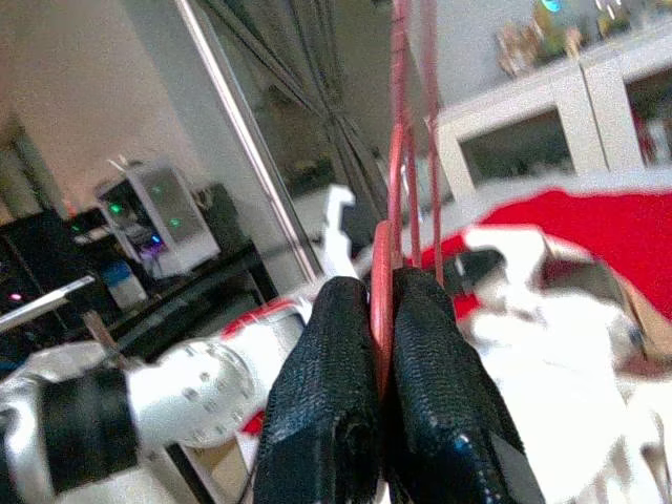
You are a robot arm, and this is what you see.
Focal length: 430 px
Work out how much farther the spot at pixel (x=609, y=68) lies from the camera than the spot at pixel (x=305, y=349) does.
32.8 in

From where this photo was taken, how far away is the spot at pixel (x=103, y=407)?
9.4 in

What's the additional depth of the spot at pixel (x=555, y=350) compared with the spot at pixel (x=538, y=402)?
1.5 in

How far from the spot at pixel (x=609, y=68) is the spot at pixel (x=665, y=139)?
8.3 in

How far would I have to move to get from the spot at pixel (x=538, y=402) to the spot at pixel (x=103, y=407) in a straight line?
9.4 in

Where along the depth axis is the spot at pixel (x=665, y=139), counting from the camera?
37.1 in

